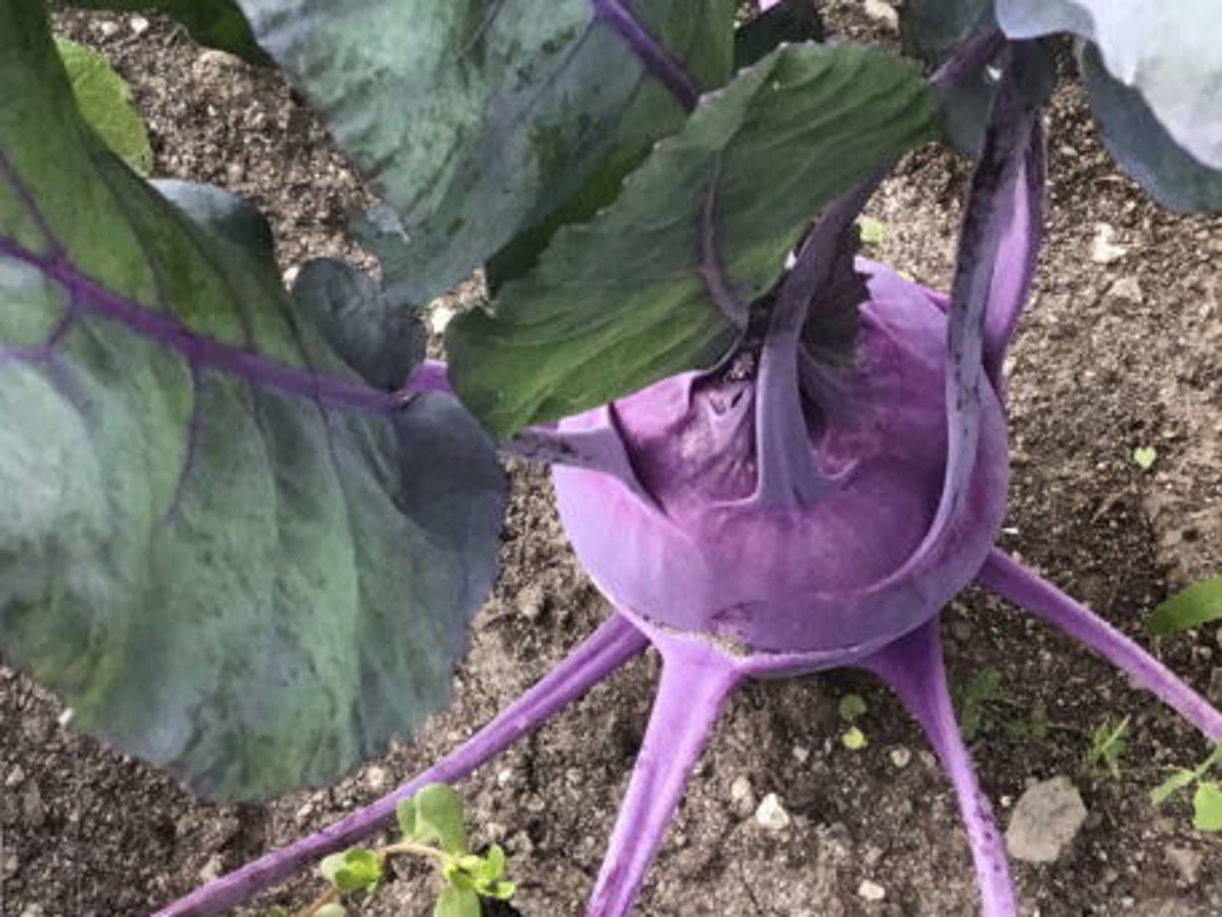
Q1. Estimate the camera's range to the large kohlrabi leaf located at (684, 237). I need it in m. Just the number.
A1. 0.36

